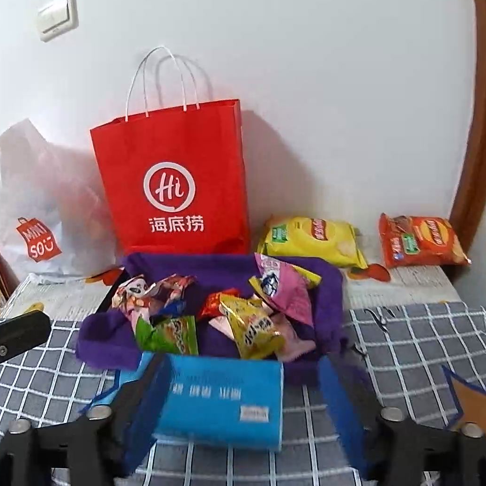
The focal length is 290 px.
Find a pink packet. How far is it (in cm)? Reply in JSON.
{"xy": [281, 286], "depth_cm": 37.3}
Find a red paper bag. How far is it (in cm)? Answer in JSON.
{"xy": [171, 165], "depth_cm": 39.3}
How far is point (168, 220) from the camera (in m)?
0.45
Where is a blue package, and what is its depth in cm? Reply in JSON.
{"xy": [221, 402], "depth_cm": 25.2}
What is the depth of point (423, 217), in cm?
51.0
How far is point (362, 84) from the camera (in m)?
0.38
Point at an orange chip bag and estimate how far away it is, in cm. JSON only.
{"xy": [410, 239], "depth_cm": 47.9}
